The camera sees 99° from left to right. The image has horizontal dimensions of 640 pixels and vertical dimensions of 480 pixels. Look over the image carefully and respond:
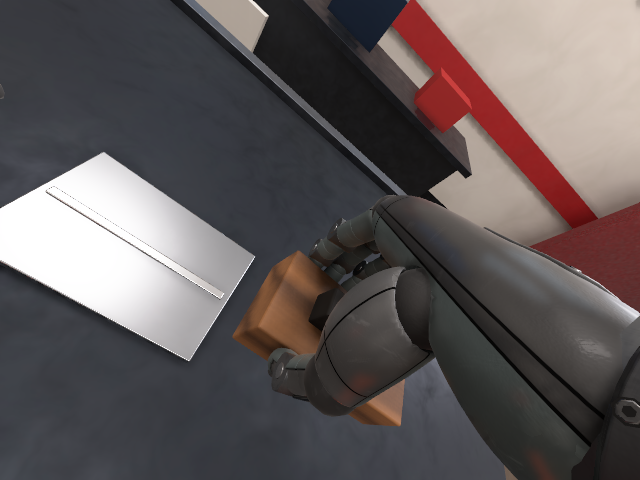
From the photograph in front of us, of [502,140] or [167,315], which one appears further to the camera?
[502,140]

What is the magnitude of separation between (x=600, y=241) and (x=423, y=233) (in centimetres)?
325.0

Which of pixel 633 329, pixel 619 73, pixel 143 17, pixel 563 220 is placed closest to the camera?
pixel 633 329

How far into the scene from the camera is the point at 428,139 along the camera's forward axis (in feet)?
4.874

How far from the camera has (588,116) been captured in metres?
2.131

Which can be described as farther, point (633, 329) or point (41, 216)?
point (41, 216)

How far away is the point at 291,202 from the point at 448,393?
532 mm

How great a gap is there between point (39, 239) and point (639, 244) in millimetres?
3536

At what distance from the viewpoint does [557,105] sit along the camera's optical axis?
7.022 feet

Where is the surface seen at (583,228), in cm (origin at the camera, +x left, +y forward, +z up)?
(-227.3, 235.8, 9.9)

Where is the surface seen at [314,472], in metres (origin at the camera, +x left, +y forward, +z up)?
(0.007, 0.364, -0.310)

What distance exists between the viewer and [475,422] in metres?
0.063

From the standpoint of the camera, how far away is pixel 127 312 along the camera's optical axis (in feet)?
1.037

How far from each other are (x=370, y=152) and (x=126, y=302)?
158.7cm

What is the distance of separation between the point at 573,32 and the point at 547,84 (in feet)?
1.038

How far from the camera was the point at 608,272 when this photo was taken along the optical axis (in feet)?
8.227

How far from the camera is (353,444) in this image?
0.414 m

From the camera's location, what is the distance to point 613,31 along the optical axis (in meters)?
1.799

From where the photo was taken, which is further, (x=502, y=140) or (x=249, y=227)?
(x=502, y=140)

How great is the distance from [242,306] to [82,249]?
20.6 centimetres

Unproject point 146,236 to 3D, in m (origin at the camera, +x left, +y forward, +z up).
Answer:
(0.233, 0.367, 0.005)

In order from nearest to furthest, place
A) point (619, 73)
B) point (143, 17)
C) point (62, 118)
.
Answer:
1. point (62, 118)
2. point (143, 17)
3. point (619, 73)

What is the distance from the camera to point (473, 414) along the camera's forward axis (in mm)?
62
